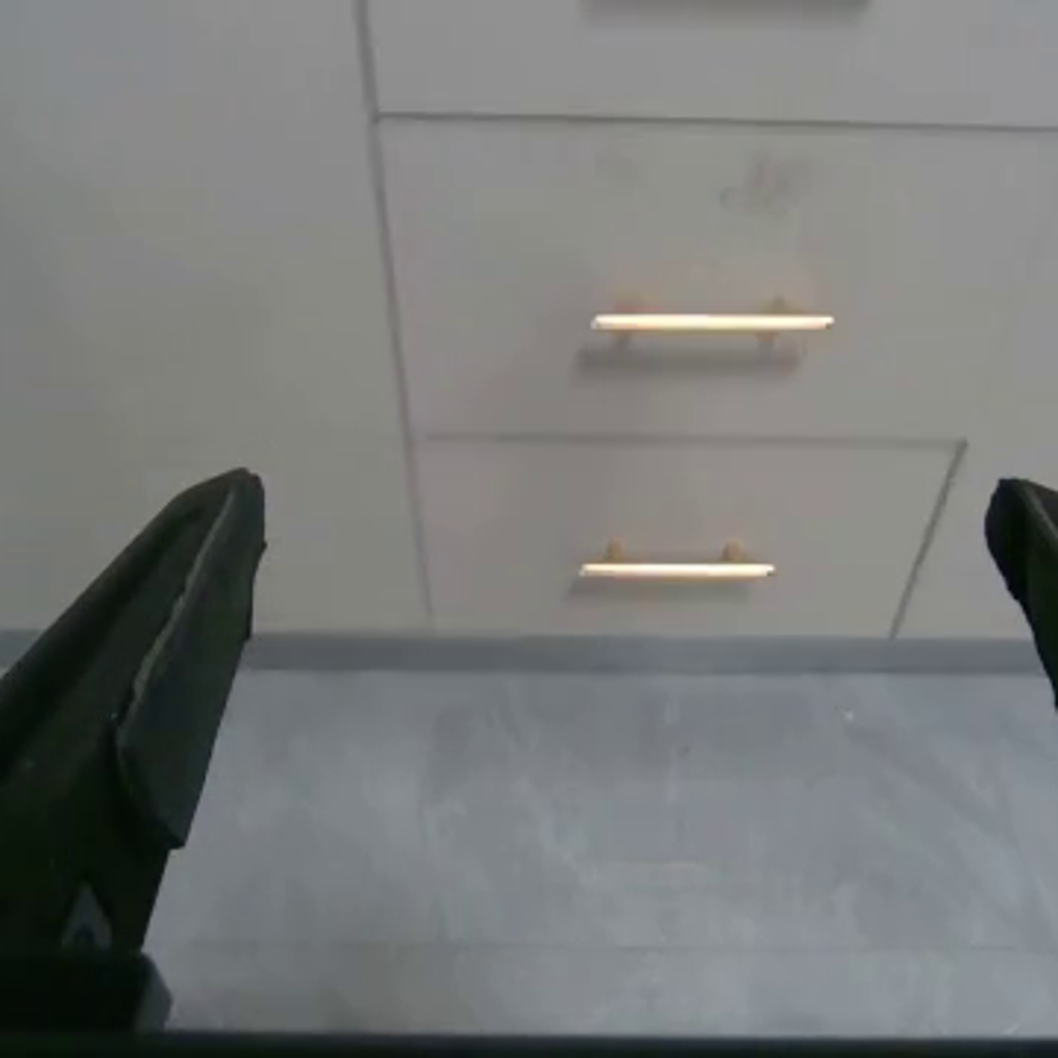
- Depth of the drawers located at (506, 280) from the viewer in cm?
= 64.4
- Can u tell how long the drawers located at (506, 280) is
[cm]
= 42.6
